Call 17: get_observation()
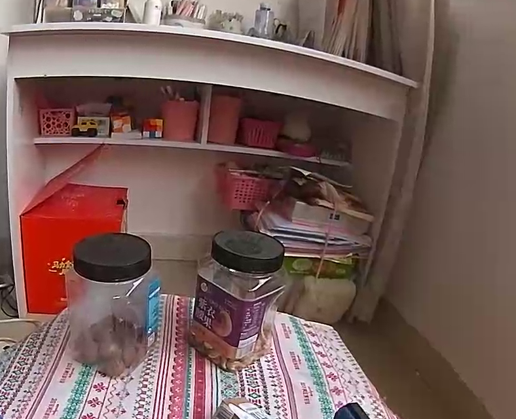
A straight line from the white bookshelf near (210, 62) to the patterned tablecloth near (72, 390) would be 28.3in long.
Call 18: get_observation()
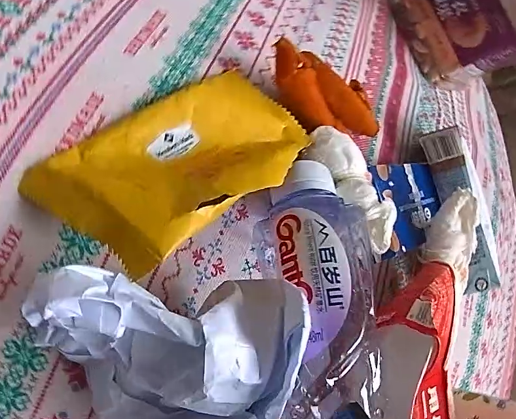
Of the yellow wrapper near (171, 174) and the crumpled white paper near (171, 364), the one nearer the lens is the crumpled white paper.
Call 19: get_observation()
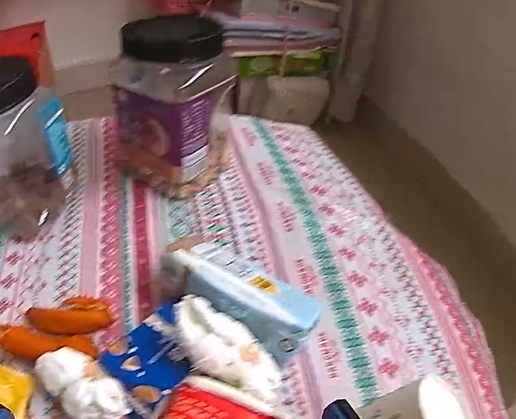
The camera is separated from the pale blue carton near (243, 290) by 10.6in.
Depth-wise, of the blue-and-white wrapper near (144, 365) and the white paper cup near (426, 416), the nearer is the white paper cup.
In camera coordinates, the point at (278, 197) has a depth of 16.2in.
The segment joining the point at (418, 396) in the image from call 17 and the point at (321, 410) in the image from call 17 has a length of 24.5in.
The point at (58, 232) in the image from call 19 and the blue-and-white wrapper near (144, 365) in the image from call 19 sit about 7.0in from each other.
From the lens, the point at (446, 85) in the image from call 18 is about 14.6in away.
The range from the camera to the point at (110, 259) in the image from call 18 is 6.1in.
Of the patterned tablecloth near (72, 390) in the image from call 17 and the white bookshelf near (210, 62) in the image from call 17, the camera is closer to the patterned tablecloth.
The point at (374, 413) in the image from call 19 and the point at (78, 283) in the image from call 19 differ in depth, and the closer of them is the point at (374, 413) in the image from call 19.
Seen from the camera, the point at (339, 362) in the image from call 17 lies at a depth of 22.4in.
